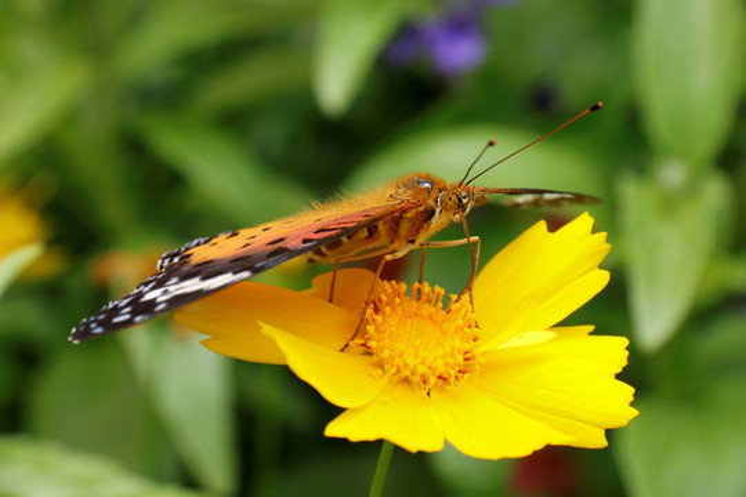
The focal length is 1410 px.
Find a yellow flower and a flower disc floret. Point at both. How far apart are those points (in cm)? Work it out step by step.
Yellow flower: at (446, 351), depth ≈ 13.8 cm
Flower disc floret: at (420, 336), depth ≈ 14.1 cm
Gap across the image ≈ 0.3 cm
Depth gap = 14.1 − 13.8 = 0.3 cm
Straight-line distance = √(gap across the image² + depth gap²) = √(0.3² + 0.3²) = 0.4 cm
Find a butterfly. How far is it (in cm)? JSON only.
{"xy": [318, 239], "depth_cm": 12.9}
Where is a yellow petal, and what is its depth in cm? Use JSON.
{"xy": [270, 309], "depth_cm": 13.7}
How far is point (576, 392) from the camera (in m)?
0.127
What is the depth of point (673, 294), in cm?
19.7
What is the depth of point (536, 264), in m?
0.143
